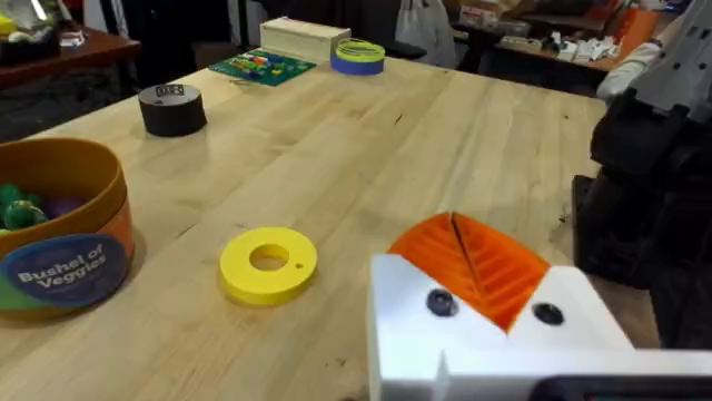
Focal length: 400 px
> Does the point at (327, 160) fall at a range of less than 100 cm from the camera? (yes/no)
yes
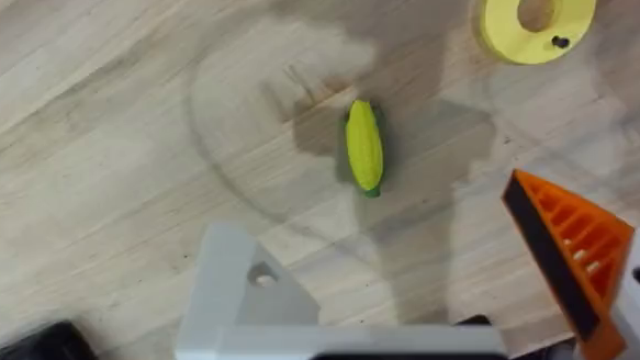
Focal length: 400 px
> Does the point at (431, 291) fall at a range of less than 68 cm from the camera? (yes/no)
yes
